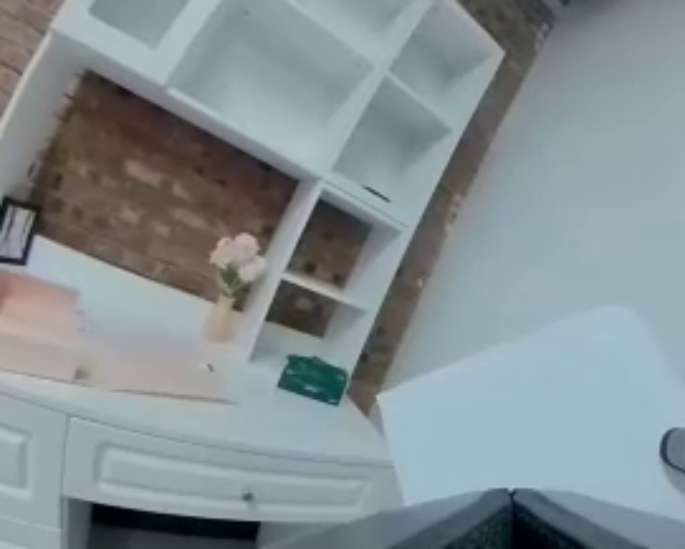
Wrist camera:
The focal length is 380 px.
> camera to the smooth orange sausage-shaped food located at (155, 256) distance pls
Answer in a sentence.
I can't spot any smooth orange sausage-shaped food.
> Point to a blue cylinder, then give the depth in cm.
I can't tell, because I don't see any blue cylinder.
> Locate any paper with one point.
(547, 406)
